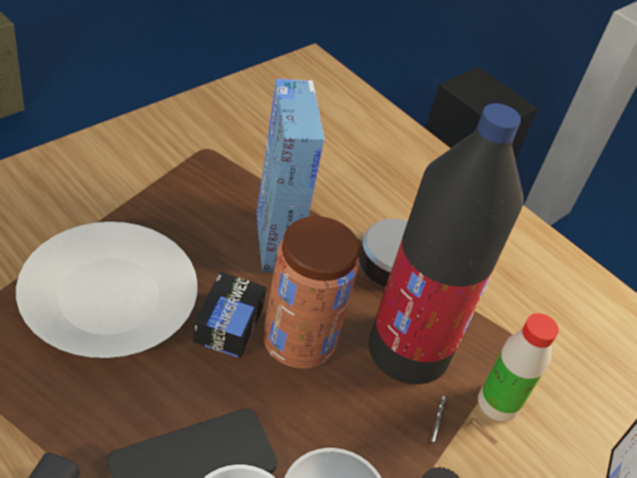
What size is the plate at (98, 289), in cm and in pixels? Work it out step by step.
Physical size ≈ 17.6 cm
Edge pixels: (17, 289), (196, 289)
Size in the image = 196 − 17 = 179 px
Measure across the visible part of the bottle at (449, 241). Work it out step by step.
Physical size ≈ 8.5 cm
Edge pixels: (405, 227), (498, 258)
Size in the image = √((498 − 405)² + (258 − 227)²) = 98 px
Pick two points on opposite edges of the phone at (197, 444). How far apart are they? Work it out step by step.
Physical size ≈ 13.5 cm
Edge pixels: (116, 449), (267, 440)
Size in the image = √((267 − 116)² + (449 − 440)²) = 151 px
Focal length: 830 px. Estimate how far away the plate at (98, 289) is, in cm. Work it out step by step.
Distance = focal length × physical size / size in the image = 830 × 17.6 / 179 = 81.6 cm
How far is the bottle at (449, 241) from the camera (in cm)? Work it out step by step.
Distance = focal length × physical size / size in the image = 830 × 8.5 / 98 = 72.0 cm
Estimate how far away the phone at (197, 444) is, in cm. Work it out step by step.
Distance = focal length × physical size / size in the image = 830 × 13.5 / 151 = 74.2 cm
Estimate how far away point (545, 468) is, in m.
0.801
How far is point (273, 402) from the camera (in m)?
0.802
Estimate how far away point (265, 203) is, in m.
0.898
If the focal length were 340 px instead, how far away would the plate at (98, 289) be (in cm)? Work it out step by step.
Distance = focal length × physical size / size in the image = 340 × 17.6 / 179 = 33.4 cm
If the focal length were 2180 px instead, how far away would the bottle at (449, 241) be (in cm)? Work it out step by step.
Distance = focal length × physical size / size in the image = 2180 × 8.5 / 98 = 189.1 cm
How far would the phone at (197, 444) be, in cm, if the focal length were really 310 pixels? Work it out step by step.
Distance = focal length × physical size / size in the image = 310 × 13.5 / 151 = 27.7 cm
